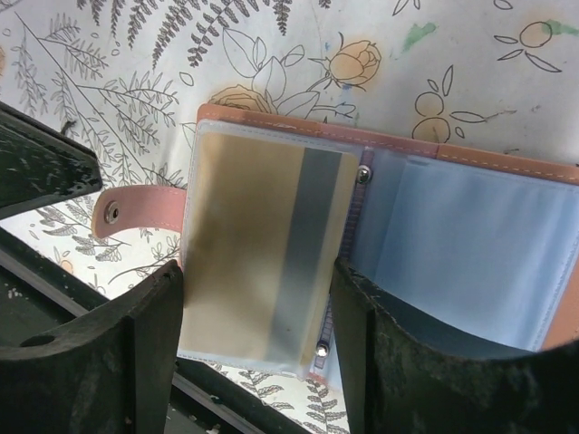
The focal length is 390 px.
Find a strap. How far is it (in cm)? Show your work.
Location: (141, 205)
Opposite edges: (137, 186), (140, 227)
Size in the image = sqrt((140 - 137)^2 + (227 - 186)^2) = 41 px
Real size ≈ 1.8 cm
Depth = focal length * real size / size in the image = 390 * 1.8 / 41 = 17.1 cm
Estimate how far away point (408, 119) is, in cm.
14.3
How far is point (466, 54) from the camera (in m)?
0.13
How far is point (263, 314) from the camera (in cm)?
14.8
